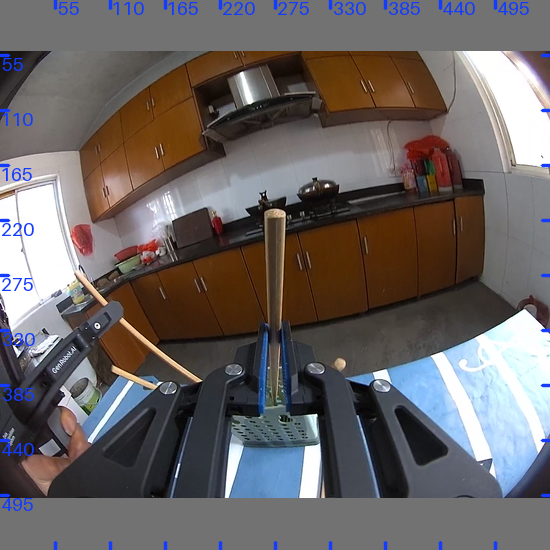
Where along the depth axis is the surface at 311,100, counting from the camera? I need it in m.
1.12 m.
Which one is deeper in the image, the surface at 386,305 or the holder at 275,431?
The surface at 386,305.
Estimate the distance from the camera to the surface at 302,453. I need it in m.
0.24 m.
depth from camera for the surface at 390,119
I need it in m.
1.33 m.
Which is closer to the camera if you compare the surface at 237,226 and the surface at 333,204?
The surface at 333,204.
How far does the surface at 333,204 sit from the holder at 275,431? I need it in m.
1.52 m.
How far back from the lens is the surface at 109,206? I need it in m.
1.63 m.
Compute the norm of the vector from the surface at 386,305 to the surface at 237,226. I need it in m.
1.48 m.
